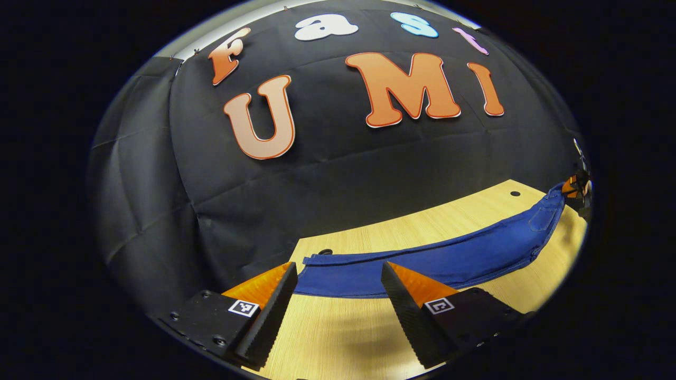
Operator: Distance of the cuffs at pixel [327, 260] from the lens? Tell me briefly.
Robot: 51.3 centimeters.
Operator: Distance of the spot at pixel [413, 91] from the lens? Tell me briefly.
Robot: 40.8 centimeters.
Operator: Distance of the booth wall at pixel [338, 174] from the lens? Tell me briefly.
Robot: 59.5 centimeters.
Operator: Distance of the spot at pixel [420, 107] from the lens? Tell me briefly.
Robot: 43.6 centimeters.
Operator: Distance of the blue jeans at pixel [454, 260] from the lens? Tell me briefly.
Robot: 34.0 centimeters.
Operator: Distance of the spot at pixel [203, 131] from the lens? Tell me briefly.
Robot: 50.5 centimeters.
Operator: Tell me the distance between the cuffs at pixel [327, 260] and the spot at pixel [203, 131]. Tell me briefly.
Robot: Estimated: 76.8 centimeters.
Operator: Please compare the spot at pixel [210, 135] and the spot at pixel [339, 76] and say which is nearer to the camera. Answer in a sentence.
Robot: The spot at pixel [339, 76] is nearer.
